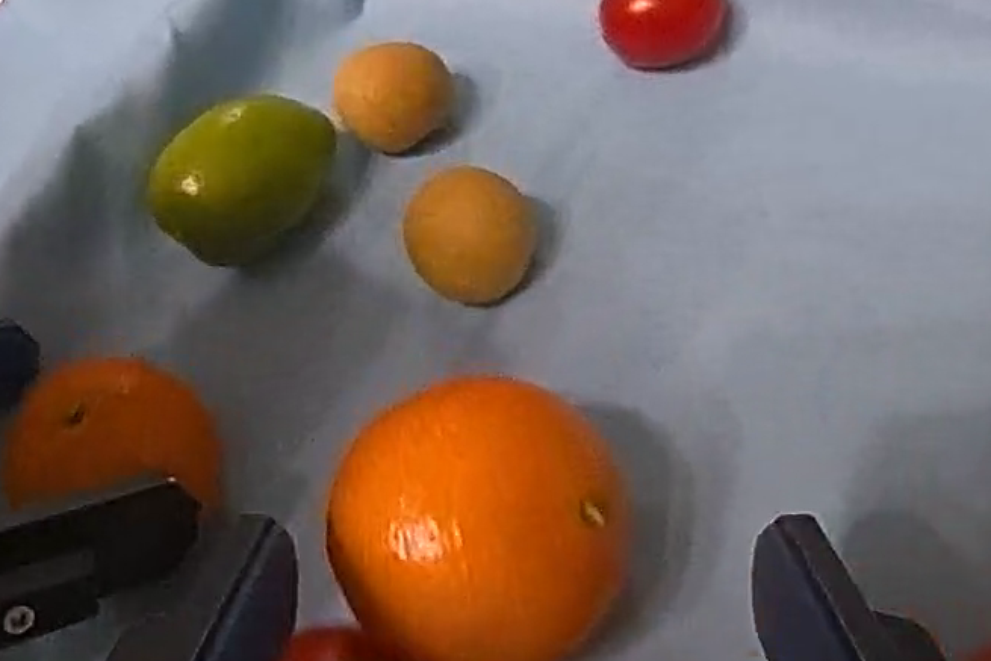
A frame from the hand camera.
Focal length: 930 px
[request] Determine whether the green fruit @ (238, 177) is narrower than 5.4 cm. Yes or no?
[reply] Yes
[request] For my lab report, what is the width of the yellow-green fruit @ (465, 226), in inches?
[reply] I'd estimate 1.0 in.
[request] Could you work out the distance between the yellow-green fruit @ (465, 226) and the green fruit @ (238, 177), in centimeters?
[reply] Best guess: 5.1 cm.
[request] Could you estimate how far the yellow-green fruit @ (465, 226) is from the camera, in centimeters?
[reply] I'd say 17.5 cm.
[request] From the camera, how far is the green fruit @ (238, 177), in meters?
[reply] Maybe 0.187 m.
